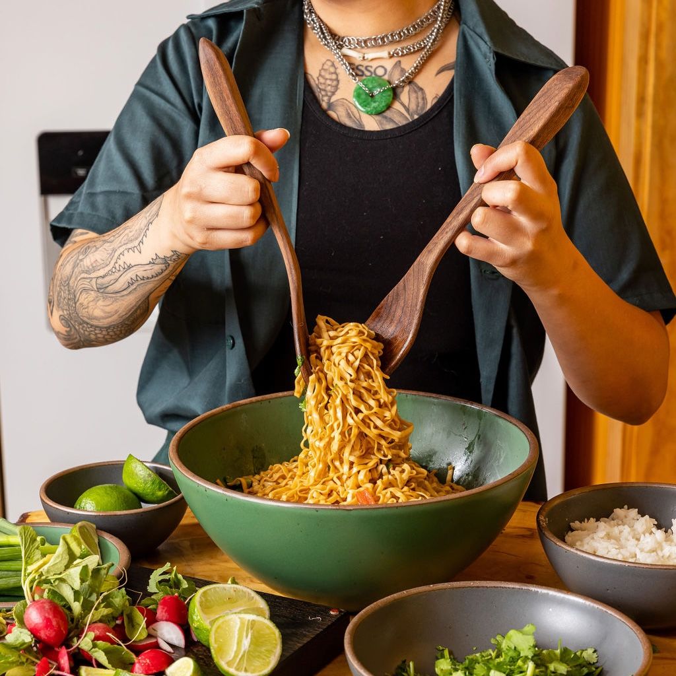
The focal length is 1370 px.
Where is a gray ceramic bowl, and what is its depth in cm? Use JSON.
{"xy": [114, 523], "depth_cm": 120.6}
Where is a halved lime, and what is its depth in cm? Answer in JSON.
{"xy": [222, 607], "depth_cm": 106.4}
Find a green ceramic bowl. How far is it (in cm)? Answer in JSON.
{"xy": [353, 532], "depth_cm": 106.6}
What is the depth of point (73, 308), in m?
1.483
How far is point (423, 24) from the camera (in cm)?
151.1
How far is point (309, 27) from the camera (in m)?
1.537
